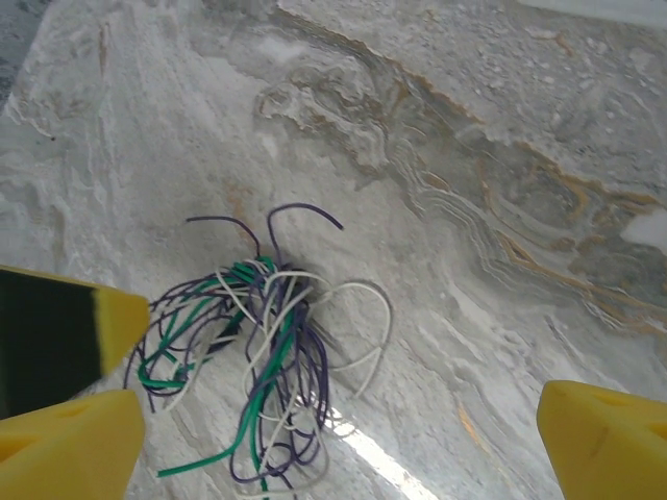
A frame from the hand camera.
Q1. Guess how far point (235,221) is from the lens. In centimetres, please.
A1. 25.6

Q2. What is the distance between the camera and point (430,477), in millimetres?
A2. 186

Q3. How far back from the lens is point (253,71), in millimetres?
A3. 266

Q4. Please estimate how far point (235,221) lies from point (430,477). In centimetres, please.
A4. 17.8

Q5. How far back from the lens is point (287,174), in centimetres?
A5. 24.4

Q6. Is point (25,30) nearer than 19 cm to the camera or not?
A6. no

